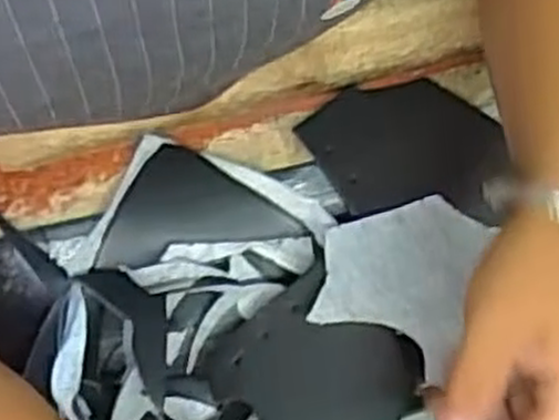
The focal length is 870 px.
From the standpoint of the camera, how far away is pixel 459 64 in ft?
1.627

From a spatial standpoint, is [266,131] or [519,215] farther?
[266,131]

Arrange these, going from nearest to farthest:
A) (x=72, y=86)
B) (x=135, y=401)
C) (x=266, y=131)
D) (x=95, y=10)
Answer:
(x=95, y=10)
(x=72, y=86)
(x=135, y=401)
(x=266, y=131)

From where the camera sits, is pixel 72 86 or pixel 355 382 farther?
pixel 355 382

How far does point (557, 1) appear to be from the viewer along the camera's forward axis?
37.3 centimetres

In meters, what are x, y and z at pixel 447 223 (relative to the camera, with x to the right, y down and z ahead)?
(0.092, 0.007, 0.471)

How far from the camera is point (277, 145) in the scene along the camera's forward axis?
48.9 centimetres

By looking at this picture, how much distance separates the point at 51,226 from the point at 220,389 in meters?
0.120

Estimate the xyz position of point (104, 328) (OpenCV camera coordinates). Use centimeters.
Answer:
(-9.1, 6.2, 47.0)

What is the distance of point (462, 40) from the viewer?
48.3 cm

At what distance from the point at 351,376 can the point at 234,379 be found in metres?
0.060

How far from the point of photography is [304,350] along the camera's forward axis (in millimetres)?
448

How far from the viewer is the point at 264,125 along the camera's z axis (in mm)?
489

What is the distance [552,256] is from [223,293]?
0.602ft

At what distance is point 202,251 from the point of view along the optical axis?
467 millimetres

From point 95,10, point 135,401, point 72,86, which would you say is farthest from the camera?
point 135,401

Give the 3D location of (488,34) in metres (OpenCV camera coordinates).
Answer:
(0.101, -0.084, 0.417)

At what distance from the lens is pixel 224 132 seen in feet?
1.591

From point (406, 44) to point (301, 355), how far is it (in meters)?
0.177

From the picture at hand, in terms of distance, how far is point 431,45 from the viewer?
1.575 feet

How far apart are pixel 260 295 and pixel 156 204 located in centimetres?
7.2

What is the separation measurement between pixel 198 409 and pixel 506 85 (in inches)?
9.02

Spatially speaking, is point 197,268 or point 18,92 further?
point 197,268
